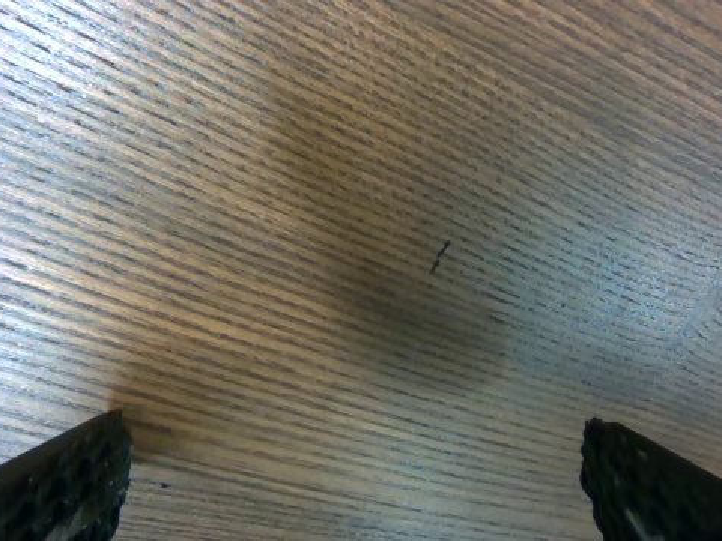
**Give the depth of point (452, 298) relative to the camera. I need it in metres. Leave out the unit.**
0.103

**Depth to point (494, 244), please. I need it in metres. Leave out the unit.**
0.101

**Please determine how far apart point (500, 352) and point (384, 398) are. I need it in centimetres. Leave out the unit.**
2.8

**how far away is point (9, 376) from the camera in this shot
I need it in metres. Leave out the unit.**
0.091

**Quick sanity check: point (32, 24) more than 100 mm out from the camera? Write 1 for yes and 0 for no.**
0

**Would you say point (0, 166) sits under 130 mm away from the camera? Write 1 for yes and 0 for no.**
1

